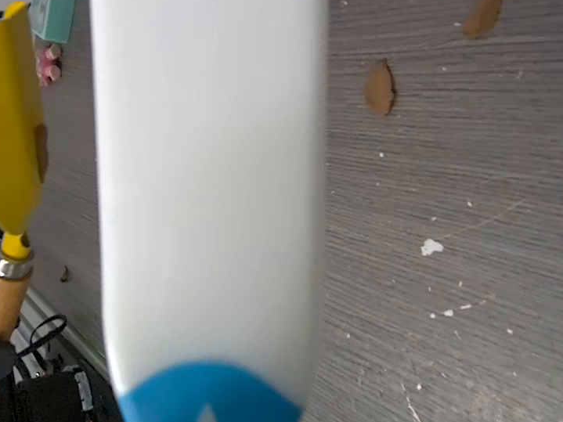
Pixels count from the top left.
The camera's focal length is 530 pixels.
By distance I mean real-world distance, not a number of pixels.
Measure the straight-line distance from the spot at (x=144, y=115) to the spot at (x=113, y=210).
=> Somewhere around 0.5 in.
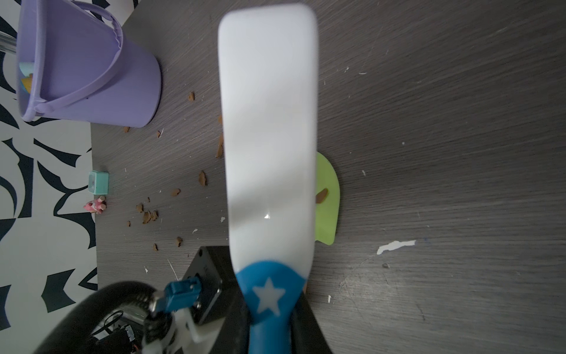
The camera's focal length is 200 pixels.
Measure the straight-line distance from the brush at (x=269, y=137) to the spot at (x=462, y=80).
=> Somewhere around 7.8 in.
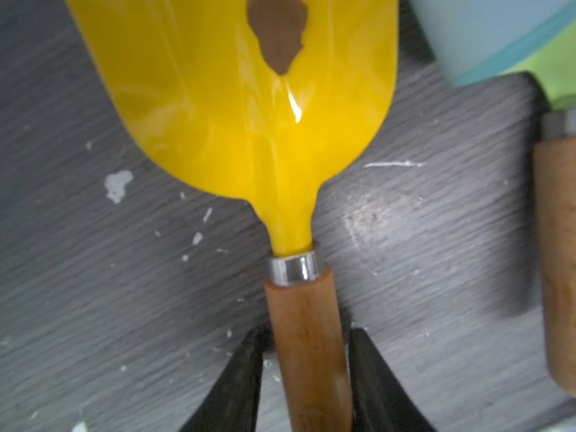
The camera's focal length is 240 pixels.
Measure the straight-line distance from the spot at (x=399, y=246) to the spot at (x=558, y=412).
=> Somewhere around 5.3 in.
